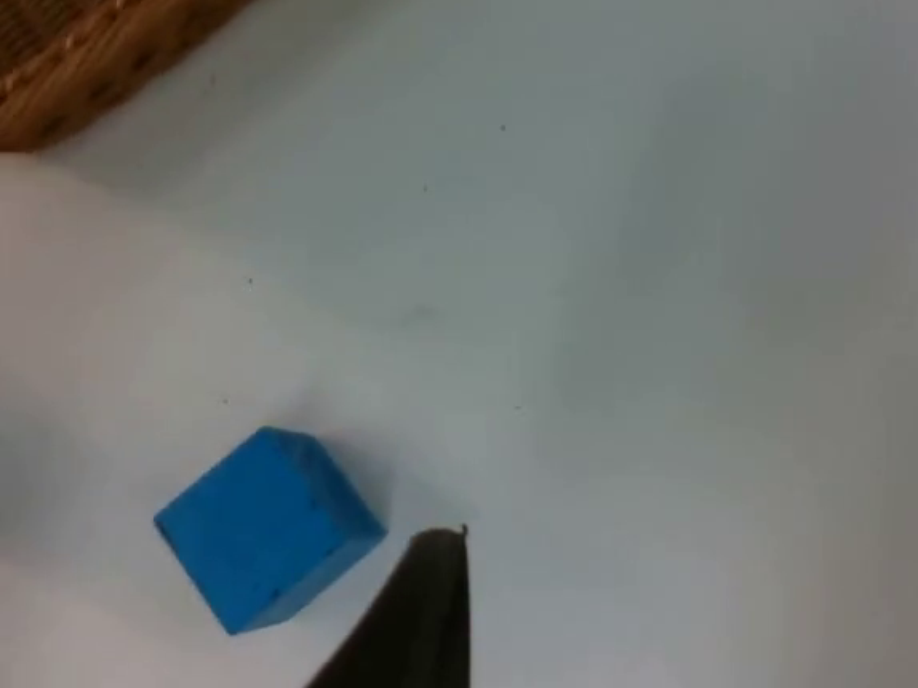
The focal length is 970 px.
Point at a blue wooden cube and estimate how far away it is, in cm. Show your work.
Pixel: (272, 524)
Edge pixels: (198, 586), (339, 470)
Apparent size = √((339 - 198)² + (586 - 470)²) = 183 px
Physical size ≈ 6.4 cm
Distance = focal length · physical size / apparent size = 970 · 6.4 / 183 = 33.9 cm
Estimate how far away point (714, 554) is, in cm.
34.7
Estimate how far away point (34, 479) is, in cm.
39.3
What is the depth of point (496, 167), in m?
0.39
